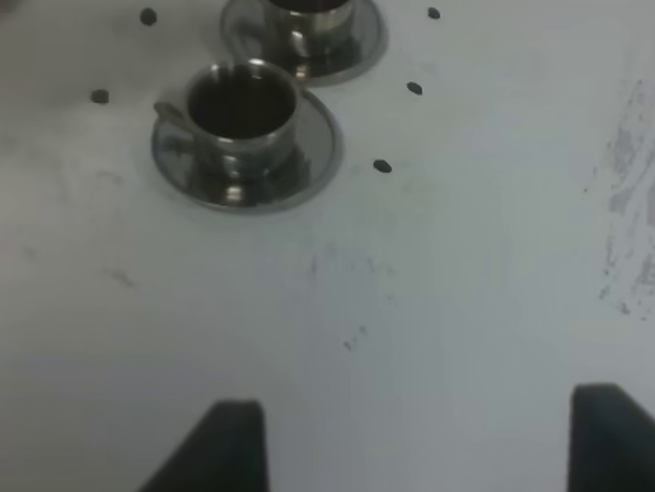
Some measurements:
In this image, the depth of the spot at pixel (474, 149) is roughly 49 cm.
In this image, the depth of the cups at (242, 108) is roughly 47 cm.
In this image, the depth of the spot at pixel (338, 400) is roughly 39 cm.
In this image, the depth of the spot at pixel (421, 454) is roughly 38 cm.
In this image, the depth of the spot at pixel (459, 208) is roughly 46 cm.
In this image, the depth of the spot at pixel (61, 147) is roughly 48 cm.
